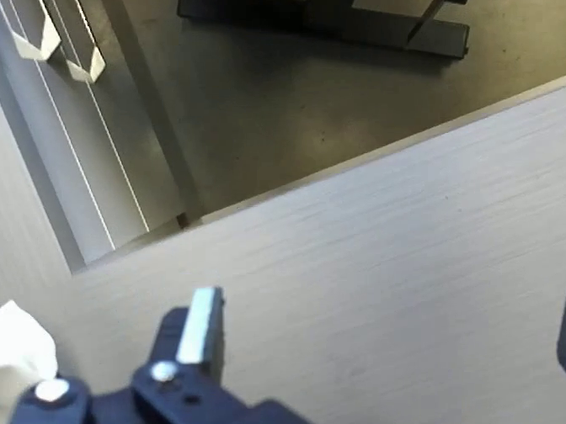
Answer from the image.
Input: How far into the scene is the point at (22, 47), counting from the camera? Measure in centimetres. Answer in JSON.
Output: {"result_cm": 68.9}
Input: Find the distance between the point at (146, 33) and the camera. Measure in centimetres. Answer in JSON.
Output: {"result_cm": 150.1}
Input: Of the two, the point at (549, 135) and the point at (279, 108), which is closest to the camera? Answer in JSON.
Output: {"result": "point at (549, 135)"}
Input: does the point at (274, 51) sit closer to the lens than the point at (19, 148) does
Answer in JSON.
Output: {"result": false}
